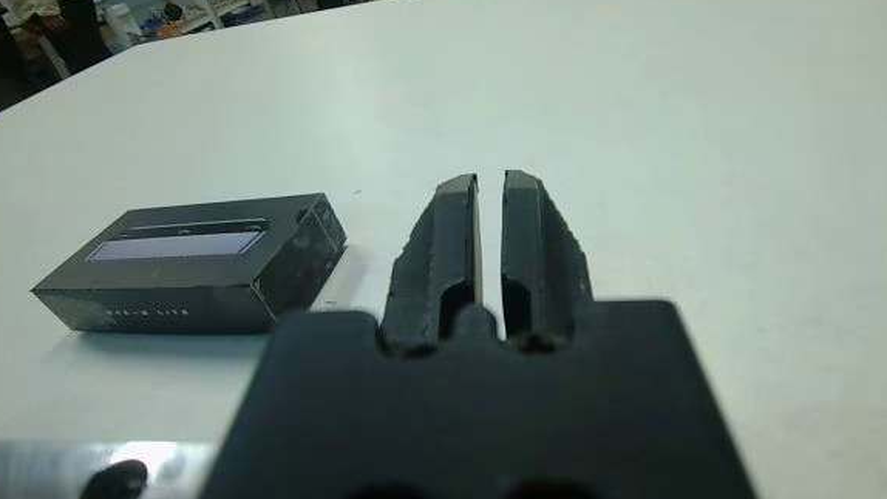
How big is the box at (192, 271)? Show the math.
True size ≈ 12.4 cm
Edges: (37, 285), (337, 258)
Apparent size = √((337 - 37)² + (285 - 258)²) = 301 px
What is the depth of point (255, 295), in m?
0.159
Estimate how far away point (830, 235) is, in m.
0.151
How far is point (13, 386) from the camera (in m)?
0.173
